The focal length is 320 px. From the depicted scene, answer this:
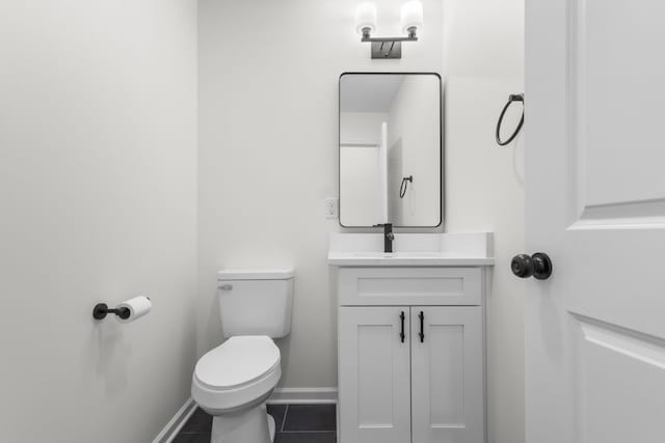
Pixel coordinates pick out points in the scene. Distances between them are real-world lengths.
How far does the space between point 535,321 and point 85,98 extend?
141 cm

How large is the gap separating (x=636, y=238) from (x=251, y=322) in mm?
1576

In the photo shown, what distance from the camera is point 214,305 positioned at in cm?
184

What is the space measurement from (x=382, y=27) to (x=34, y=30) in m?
1.60

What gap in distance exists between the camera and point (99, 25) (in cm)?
108

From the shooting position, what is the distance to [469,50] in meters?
1.47

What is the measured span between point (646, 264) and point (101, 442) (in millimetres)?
1525

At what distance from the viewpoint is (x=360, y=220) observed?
182 centimetres

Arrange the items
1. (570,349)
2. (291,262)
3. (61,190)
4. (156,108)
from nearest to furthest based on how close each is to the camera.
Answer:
(570,349), (61,190), (156,108), (291,262)

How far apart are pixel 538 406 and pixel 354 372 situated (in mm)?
758

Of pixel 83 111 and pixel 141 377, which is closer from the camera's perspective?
pixel 83 111

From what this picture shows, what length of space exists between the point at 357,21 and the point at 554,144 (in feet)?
4.92

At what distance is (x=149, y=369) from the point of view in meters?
1.35

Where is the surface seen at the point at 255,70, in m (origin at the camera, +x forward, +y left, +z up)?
(1.84, 0.45, 0.88)

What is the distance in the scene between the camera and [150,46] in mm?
1386

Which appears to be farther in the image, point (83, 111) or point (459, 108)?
point (459, 108)

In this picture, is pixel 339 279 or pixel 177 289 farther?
pixel 177 289

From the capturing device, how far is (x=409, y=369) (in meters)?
1.28

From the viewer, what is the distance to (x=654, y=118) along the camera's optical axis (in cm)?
44

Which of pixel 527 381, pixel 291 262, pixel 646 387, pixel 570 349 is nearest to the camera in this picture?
pixel 646 387

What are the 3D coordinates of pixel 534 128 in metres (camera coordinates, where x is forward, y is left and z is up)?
(0.66, -0.42, 0.19)

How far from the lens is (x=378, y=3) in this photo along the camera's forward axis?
6.02ft

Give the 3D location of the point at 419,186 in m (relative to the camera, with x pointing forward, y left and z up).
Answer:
(1.80, -0.49, 0.20)
